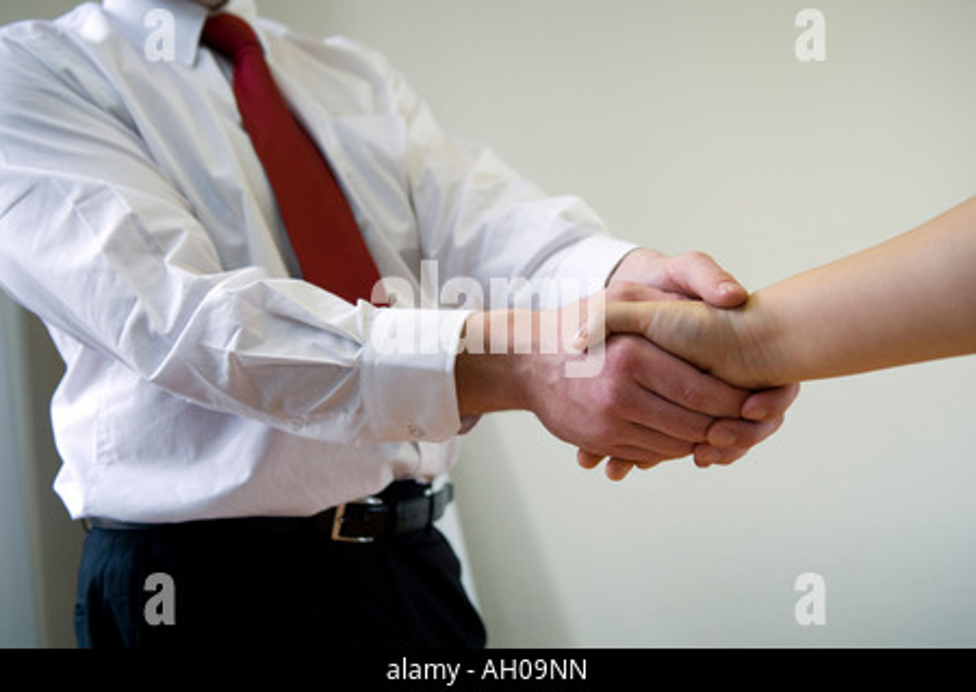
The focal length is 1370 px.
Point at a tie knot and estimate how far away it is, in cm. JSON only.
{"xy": [228, 33], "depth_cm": 126.8}
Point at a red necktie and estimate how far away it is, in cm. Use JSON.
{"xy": [296, 170], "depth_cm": 121.0}
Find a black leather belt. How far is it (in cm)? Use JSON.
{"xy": [328, 521], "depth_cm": 114.9}
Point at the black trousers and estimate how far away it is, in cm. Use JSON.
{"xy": [272, 591], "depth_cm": 112.7}
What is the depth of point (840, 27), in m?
1.612
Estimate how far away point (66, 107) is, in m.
1.112
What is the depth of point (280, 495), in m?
1.097
